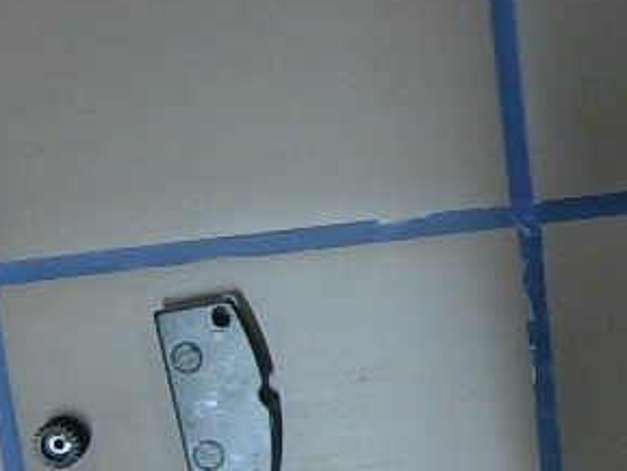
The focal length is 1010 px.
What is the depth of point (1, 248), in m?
0.438
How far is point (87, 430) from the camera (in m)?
0.452
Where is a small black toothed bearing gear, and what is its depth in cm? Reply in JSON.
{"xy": [61, 441], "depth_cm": 44.8}
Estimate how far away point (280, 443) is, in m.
0.449
